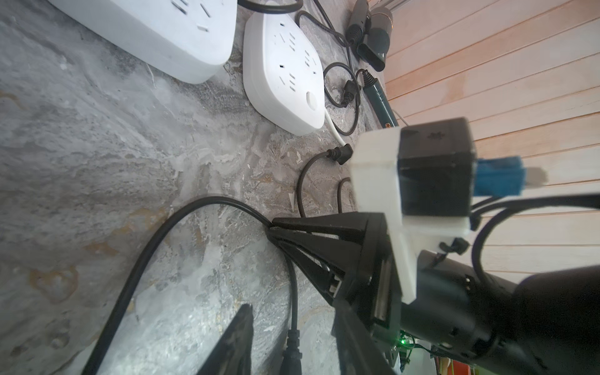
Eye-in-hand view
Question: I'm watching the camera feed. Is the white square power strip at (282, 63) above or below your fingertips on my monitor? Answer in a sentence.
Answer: The white square power strip at (282, 63) appears above the fingertips in the picture.

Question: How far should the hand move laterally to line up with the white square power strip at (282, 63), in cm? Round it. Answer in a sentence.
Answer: The left/right displacement of the white square power strip at (282, 63) relative to the tool tip is 1 centimetre to the left.

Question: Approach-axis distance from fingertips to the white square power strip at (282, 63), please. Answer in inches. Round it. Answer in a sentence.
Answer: The gripper's remaining advance to be level with the white square power strip at (282, 63) is 6 inches.

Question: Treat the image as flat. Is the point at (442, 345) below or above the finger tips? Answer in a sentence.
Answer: In the image, the point at (442, 345) is below the finger tips.

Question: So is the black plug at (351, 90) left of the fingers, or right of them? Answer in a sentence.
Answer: Relative to the gripper, the black plug at (351, 90) is on the right.

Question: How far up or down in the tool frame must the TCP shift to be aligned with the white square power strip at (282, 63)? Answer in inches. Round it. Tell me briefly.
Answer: It's 4 inches up.

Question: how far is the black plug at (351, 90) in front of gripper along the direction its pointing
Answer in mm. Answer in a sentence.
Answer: Along where the gripper points, the separation between its tips and the black plug at (351, 90) is 329 millimetres.

